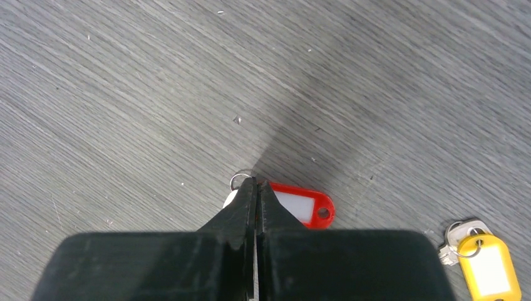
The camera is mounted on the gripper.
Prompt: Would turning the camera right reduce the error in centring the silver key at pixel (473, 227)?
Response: yes

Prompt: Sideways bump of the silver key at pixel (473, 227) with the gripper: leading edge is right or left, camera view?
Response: right

